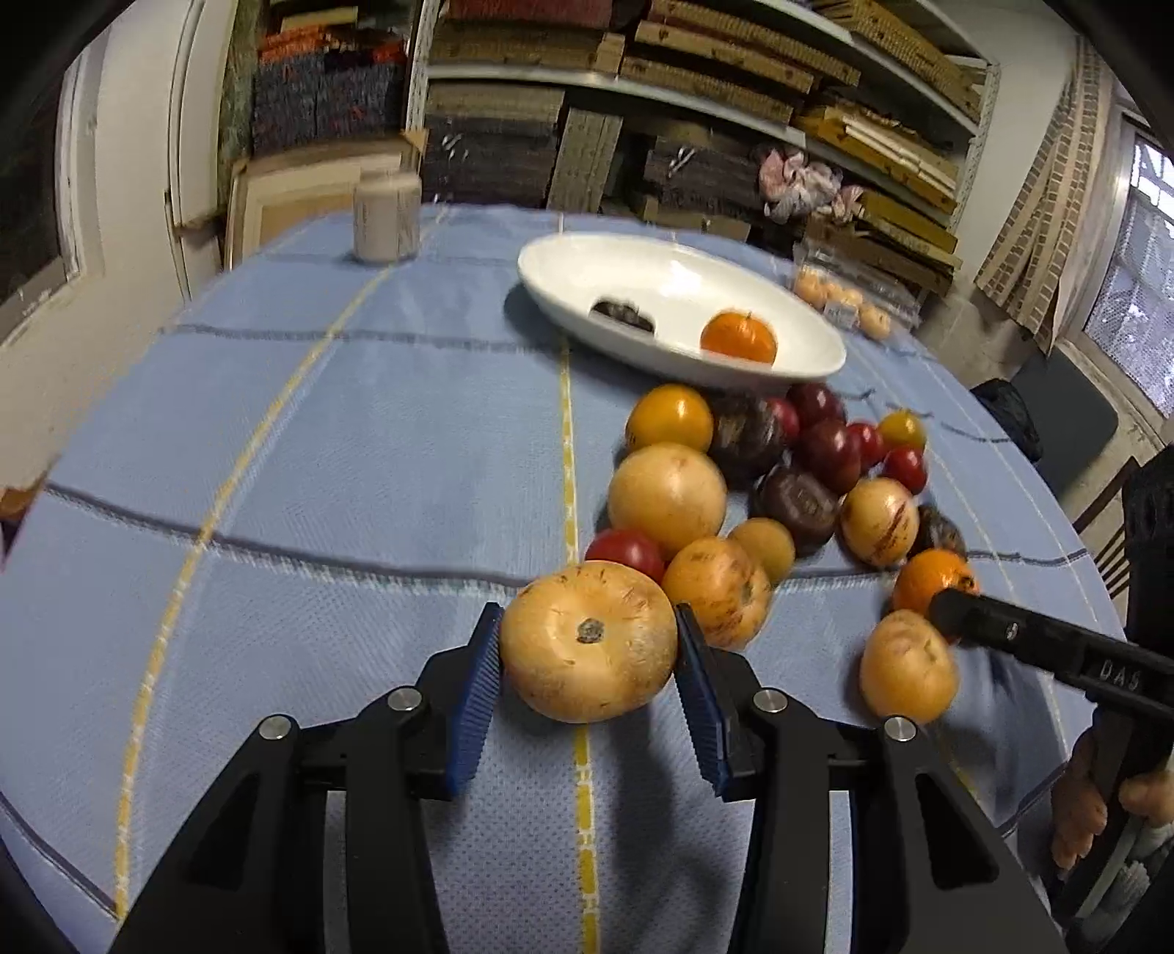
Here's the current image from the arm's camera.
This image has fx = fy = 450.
A rope from the camera is just long enough to reach the dark fruit at (792, 498). Would it reach the pale fruit at (588, 637) too?
Yes

With view-space z negative in front of the camera, would the pale fruit at (588, 637) or the dark fruit at (792, 498) have a z of greater magnitude? Answer the dark fruit at (792, 498) or the pale fruit at (588, 637).
The dark fruit

If I put my fingers on the right side of the dark fruit at (792, 498), from the camera's view, are they between the dark fruit at (792, 498) and the pale fruit at (588, 637)?
No

Suppose the frame were flipped horizontally; would the dark fruit at (792, 498) then be leftward of the pale fruit at (588, 637)?
Yes

